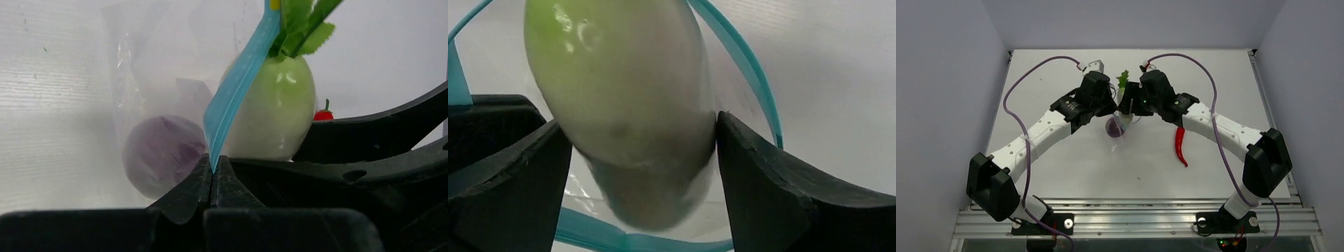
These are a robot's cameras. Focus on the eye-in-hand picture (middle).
the zipper at 741,53 from gripper fingertips:
16.6 cm.
gripper tip distance to the white radish at 617,63:
5.1 cm.
